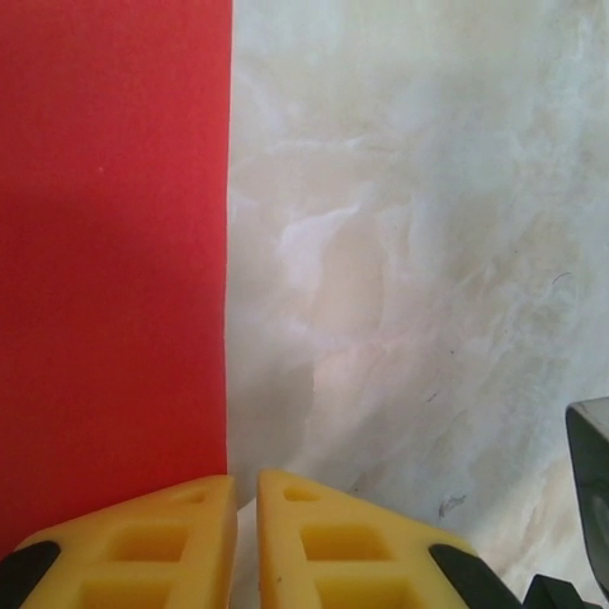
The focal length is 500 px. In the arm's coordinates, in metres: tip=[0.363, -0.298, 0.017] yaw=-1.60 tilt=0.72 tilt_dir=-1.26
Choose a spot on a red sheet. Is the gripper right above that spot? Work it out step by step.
Red sheet: at (36, 149)
Going straight down, the gripper lands at: (237, 485)
Offset right in the image ≈ -0.033 m
Offset up in the image ≈ 0.060 m
Image right, in the arm's axes = (cos(yaw), sin(yaw)) = (cos(-1.60), sin(-1.60)) = (-0.029, -1.000)
Image up, in the arm's axes = (-sin(yaw), cos(yaw)) = (1.000, -0.029)
Move = offset right × image right + offset up × image up = -0.033 × (-0.029, -1.000) + 0.060 × (1.000, -0.029) = (0.061, 0.031) m
New position = tip + move = (0.363, -0.298) + (0.061, 0.031) = (0.424, -0.267) m
Length of the move = √(0.061² + 0.031²) = 0.068 m
Lined up (within 0.02 m)? 0.068 ≥ 0.02, so no
